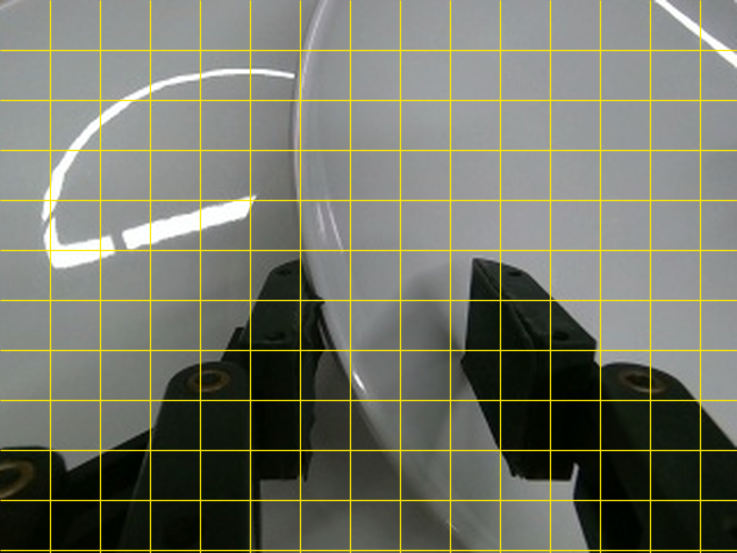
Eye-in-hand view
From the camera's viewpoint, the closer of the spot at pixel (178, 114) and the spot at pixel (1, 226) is the spot at pixel (1, 226).
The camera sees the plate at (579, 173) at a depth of 0.135 m.
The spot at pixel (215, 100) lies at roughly 0.152 m from the camera.
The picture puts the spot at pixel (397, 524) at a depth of 0.114 m.
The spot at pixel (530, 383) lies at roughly 0.072 m from the camera.
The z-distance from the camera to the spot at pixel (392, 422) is 0.087 m.
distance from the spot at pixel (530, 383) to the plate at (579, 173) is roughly 0.082 m
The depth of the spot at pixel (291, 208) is 0.150 m.
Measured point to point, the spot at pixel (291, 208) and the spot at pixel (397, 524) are 0.090 m apart.
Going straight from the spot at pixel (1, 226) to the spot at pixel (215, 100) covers 0.069 m.
